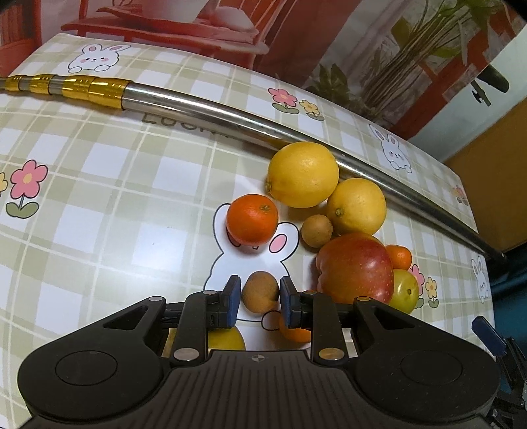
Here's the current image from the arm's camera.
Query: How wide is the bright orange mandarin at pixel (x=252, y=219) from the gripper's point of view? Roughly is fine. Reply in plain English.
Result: 4 centimetres, roughly.
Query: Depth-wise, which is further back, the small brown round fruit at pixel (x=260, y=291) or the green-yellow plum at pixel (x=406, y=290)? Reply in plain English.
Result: That's the green-yellow plum.
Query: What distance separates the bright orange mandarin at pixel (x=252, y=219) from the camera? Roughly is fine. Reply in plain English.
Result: 17 centimetres, roughly.
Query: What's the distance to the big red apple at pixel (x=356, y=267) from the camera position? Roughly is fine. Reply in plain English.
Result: Its depth is about 16 centimetres.
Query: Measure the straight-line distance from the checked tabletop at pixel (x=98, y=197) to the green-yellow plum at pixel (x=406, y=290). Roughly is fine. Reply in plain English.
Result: Close to 26 centimetres.
